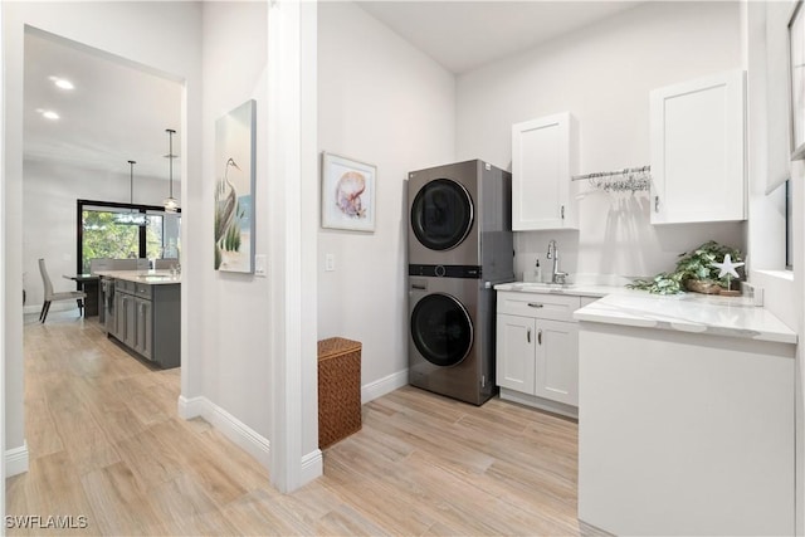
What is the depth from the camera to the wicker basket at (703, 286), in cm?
209.8
